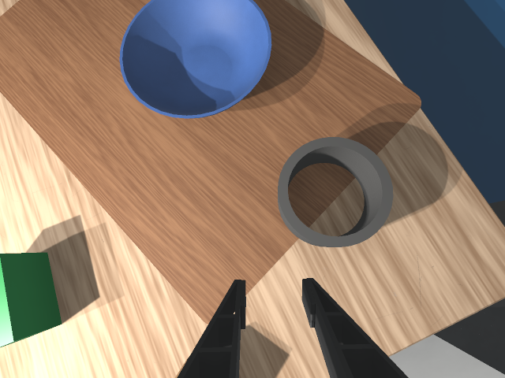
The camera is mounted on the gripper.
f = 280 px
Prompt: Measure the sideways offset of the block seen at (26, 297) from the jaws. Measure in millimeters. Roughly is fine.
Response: 212 to the left

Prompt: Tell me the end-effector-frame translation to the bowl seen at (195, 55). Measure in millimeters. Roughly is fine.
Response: 73 to the left, then 156 up, then 228 forward

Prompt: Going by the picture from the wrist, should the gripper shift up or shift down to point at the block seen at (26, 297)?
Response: down

